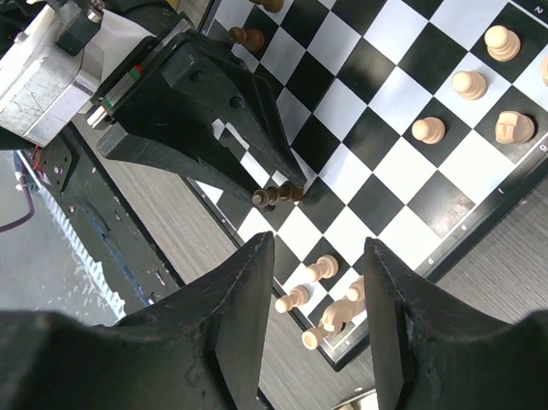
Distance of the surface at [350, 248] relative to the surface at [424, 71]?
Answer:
13.0 centimeters.
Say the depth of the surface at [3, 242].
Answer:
74.1 centimeters.
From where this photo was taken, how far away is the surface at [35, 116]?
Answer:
18.5 centimeters.
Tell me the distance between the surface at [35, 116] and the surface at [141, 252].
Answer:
32.7 centimeters.
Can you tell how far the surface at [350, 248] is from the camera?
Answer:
29.7 centimeters.
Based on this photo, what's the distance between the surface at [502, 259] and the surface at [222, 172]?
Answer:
18.7 centimeters.
